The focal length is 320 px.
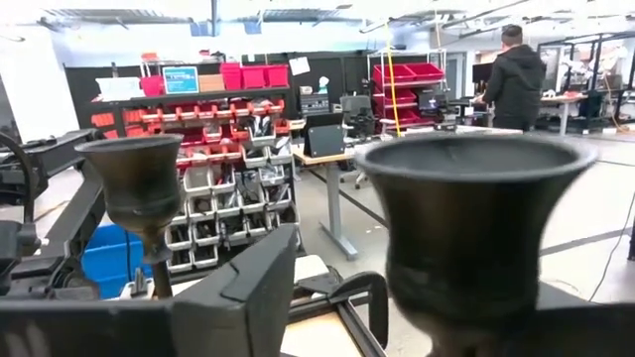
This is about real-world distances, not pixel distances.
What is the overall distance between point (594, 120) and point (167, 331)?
23.146 feet

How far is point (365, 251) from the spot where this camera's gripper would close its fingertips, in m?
2.423

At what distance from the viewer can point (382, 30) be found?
508.1 cm

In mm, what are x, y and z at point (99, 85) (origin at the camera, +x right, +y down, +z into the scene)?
(-1507, -647, 2186)

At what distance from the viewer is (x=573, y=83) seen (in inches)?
203.96

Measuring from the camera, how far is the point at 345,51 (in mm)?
5018

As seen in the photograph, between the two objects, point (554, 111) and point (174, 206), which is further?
point (554, 111)

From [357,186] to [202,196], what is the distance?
89.30 inches

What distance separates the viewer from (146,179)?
105 millimetres

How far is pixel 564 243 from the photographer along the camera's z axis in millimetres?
2340

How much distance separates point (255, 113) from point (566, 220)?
2.681m

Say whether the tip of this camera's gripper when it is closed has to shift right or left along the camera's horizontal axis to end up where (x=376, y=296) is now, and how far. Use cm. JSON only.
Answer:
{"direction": "right", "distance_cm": 8.0}

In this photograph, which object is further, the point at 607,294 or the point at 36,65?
the point at 36,65

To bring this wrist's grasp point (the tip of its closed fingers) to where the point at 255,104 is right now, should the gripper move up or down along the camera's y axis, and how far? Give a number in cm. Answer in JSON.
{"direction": "up", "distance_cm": 48.5}

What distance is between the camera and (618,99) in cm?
512.3

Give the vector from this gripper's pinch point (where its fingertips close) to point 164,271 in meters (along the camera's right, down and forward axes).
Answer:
(-0.068, 0.015, 0.009)

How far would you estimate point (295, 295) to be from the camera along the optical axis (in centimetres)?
52.3

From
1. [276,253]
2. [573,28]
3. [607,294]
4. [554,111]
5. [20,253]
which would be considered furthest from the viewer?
[554,111]

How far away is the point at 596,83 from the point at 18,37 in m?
8.334

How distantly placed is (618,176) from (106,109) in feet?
16.716

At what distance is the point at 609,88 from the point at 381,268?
5.497 m

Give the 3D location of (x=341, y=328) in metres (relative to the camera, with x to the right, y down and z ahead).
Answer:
(0.031, 0.211, 0.455)

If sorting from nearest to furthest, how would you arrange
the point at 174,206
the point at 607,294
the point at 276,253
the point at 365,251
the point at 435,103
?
the point at 276,253, the point at 174,206, the point at 607,294, the point at 365,251, the point at 435,103

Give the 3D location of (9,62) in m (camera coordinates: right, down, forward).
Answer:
(-3.911, -1.478, 4.035)

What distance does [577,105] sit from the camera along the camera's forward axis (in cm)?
536.1

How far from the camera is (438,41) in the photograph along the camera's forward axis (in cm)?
504.8

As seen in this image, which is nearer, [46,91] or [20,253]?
[20,253]
